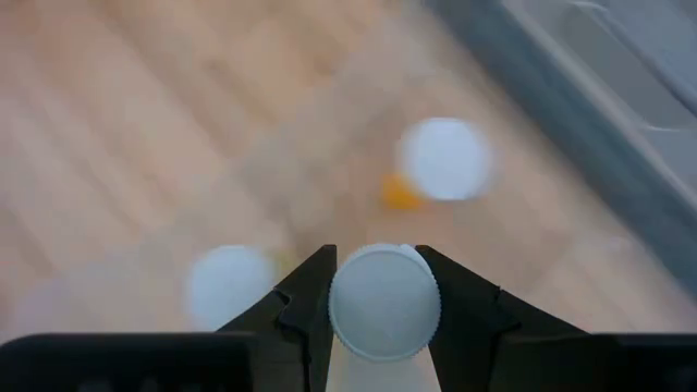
How far is the point at (365, 210) from where the picture was taken in mm? Digits only. 161
How far is the point at (447, 175) from where the picture was taken in mm? Digits only. 97
How far is the point at (208, 127) from where the picture was taken in mm? Digits only. 164
How far is the white-capped medicine bottle near (383, 302) from where the picture was taken in mm? Digits only. 68
How far is the point at (567, 299) from where the picture was taken in mm? Digits only. 159
